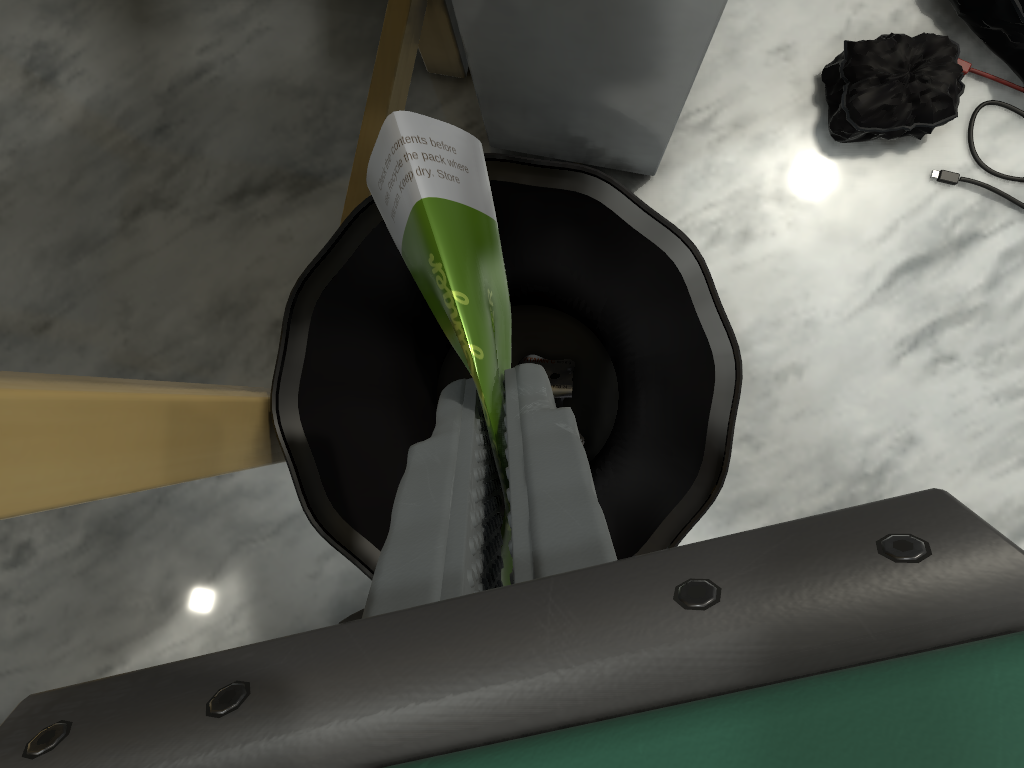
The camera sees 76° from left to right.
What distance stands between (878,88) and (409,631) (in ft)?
2.280

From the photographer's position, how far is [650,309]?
0.446 meters

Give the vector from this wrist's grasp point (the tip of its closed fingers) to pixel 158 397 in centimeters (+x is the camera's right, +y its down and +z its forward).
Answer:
(-14.3, -0.2, 8.3)

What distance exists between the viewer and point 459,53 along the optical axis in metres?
0.625

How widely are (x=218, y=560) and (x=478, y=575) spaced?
65.9 cm

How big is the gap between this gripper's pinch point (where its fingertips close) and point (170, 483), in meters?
0.185

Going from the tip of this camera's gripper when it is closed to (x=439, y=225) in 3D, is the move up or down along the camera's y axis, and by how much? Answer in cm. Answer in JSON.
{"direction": "up", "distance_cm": 4.7}

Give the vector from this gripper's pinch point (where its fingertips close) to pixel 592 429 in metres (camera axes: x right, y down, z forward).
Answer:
(0.083, 0.038, 0.461)

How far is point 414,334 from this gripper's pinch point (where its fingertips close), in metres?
0.373

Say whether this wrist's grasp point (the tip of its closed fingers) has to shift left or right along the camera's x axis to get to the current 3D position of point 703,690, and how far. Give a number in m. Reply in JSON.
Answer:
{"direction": "right", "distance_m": 0.020}

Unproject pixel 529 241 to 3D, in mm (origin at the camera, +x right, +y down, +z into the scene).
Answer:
(13, -102, 466)

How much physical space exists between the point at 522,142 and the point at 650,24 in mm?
242

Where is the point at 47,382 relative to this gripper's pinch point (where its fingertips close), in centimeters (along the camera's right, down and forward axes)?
(-16.2, -0.8, 4.5)

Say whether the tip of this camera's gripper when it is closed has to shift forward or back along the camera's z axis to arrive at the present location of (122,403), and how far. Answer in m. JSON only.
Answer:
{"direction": "forward", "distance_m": 0.061}

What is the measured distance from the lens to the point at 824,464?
633 millimetres

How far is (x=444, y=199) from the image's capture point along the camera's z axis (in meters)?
0.165

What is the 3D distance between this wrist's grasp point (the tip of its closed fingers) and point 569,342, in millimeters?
472

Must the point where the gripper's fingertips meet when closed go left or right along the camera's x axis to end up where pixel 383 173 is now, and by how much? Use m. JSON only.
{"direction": "left", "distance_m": 0.032}

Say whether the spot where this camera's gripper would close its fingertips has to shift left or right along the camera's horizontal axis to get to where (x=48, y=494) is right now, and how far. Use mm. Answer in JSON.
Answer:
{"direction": "left", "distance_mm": 153}

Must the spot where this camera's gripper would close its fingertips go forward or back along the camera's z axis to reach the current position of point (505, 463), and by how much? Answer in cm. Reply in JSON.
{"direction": "back", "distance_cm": 3.4}
